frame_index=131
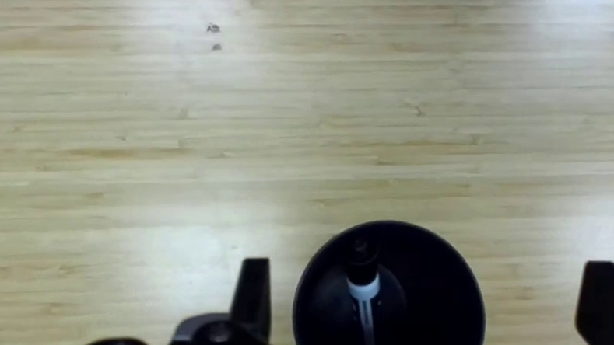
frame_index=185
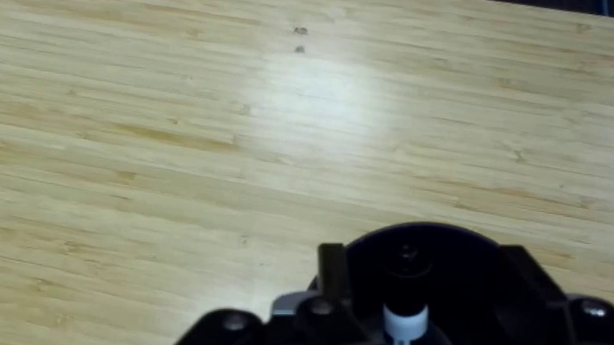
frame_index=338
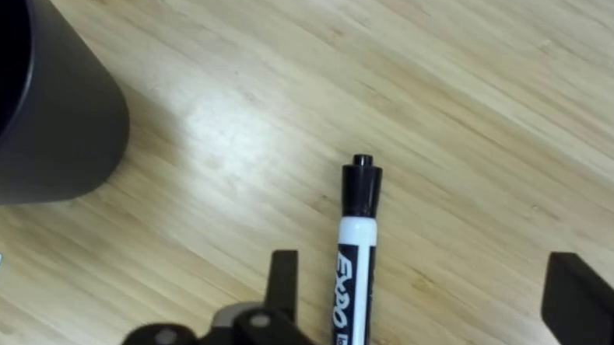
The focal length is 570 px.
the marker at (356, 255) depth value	253 mm.
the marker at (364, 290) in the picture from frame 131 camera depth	289 mm.
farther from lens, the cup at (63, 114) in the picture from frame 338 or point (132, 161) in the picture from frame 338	Point (132, 161) in the picture from frame 338.
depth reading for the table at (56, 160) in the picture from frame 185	347 mm.
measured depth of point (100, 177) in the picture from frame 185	341 mm.
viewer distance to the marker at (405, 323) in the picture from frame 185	199 mm.
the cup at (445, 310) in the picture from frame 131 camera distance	290 mm.
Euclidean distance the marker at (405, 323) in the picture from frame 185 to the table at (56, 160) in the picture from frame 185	244 mm.
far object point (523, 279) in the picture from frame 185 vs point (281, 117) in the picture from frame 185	Point (281, 117) in the picture from frame 185.
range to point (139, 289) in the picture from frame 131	375 mm.
